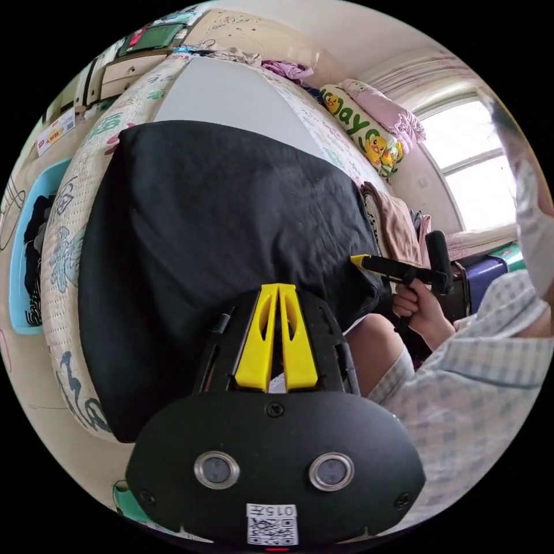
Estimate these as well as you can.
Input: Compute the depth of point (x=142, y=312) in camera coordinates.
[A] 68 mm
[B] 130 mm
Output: [B] 130 mm
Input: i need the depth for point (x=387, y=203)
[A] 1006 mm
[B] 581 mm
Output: [B] 581 mm
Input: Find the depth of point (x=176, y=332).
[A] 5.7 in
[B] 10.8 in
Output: [A] 5.7 in
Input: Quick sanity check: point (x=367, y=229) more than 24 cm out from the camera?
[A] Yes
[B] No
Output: [A] Yes
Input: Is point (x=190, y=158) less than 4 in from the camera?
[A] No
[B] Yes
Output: [A] No
